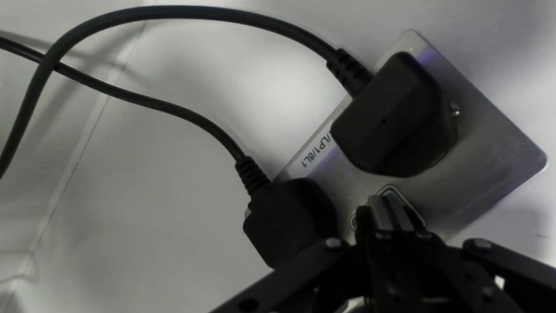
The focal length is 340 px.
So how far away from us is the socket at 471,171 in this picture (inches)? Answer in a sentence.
The photo places the socket at 471,171 at a depth of 6 inches.
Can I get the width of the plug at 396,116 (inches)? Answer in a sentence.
The plug at 396,116 is approximately 2 inches in width.
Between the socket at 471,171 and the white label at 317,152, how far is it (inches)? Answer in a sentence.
The white label at 317,152 and the socket at 471,171 are 3 inches apart.
